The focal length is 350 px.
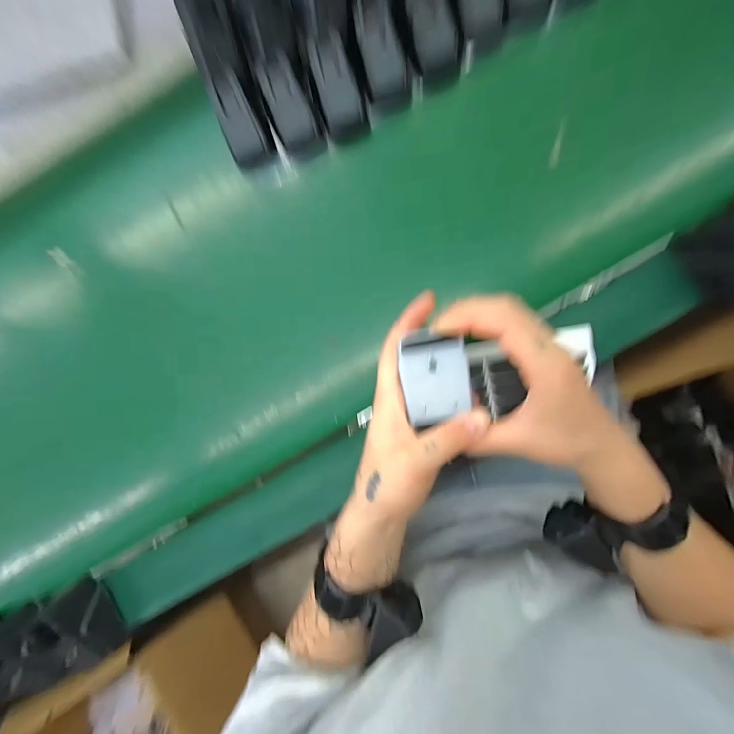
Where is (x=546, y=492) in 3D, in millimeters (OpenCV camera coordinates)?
(198, 138, 391)

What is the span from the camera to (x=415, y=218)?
2.607 feet

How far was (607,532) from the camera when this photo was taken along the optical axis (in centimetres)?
27.3

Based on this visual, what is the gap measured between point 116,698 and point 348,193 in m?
1.267

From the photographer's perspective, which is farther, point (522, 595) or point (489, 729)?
point (522, 595)

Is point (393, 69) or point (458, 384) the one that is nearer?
point (458, 384)

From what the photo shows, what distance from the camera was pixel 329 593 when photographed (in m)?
0.287

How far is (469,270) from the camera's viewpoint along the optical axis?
787 mm

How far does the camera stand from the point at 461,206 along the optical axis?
29.46 inches

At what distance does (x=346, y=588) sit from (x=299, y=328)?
0.617 meters

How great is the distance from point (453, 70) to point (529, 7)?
80 millimetres

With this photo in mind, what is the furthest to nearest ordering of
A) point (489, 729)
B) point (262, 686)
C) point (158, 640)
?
point (158, 640) → point (262, 686) → point (489, 729)

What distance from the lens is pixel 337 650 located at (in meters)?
0.294

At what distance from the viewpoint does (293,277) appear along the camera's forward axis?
777 millimetres

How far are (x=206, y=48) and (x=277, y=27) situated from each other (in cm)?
6.4

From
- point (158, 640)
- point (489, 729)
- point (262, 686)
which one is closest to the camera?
point (489, 729)

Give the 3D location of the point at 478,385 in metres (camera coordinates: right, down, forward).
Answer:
(0.091, 0.015, 0.289)

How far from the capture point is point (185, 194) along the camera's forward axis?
23.96 inches

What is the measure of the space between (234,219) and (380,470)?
2.061 ft

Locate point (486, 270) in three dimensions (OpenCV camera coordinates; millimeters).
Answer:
(261, -212, 773)

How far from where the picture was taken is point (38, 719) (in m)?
0.741

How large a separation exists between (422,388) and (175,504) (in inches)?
16.06

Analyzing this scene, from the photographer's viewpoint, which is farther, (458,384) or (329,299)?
(329,299)
